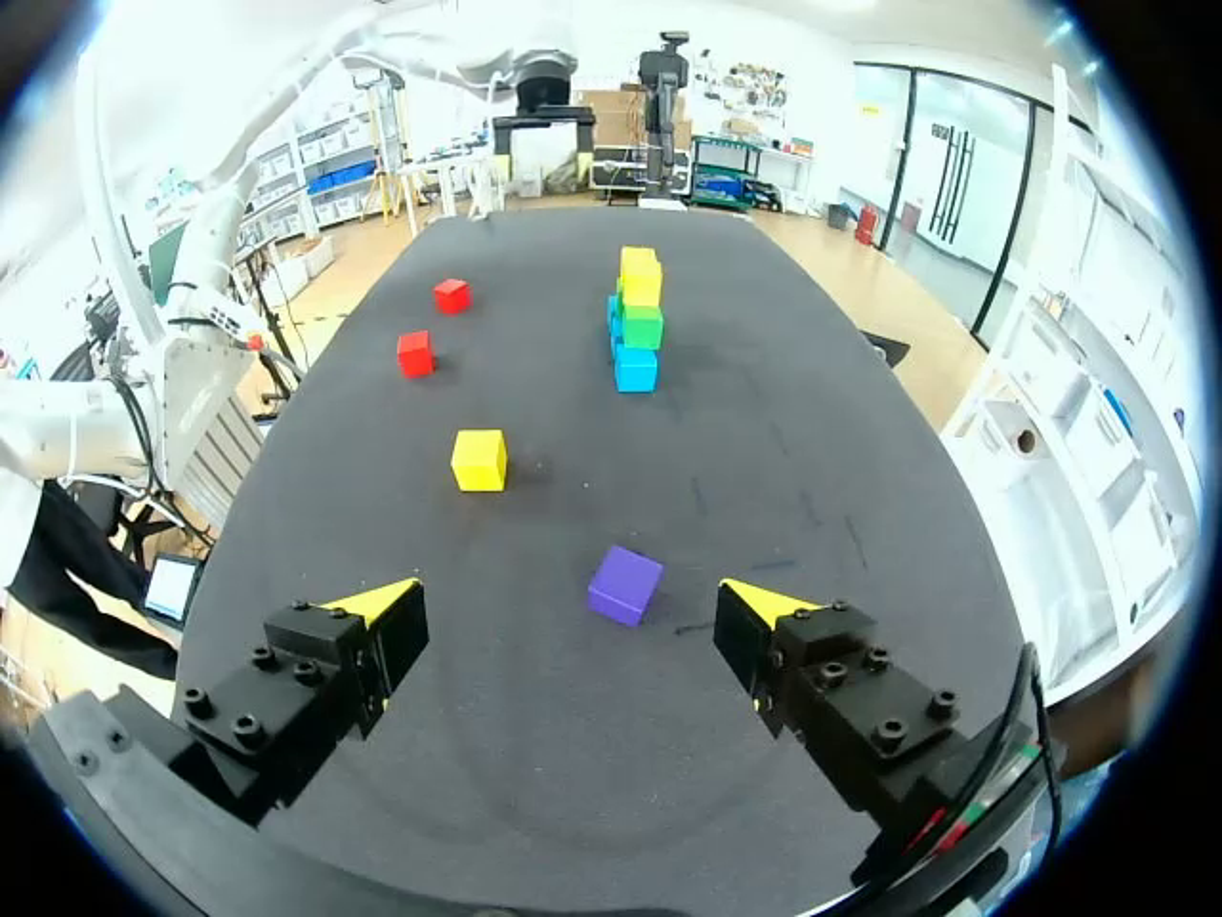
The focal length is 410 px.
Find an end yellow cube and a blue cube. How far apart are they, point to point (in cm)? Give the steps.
End yellow cube: pixel (482, 457), depth ~ 24.9 cm
Blue cube: pixel (634, 363), depth ~ 31.8 cm
Difference in the image plane ~ 12.7 cm
Depth difference = 31.8 - 24.9 = 6.9 cm
Straight-line distance = sqrt(difference in the image plane**2 + depth difference**2) = sqrt(12.7**2 + 6.9**2) = 14.5 cm
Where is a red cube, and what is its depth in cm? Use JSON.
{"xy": [451, 295], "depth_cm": 41.7}
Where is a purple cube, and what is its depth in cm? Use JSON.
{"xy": [625, 581], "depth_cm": 19.3}
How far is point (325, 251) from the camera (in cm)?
245.5
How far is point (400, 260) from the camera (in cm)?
57.2
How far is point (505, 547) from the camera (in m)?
0.240
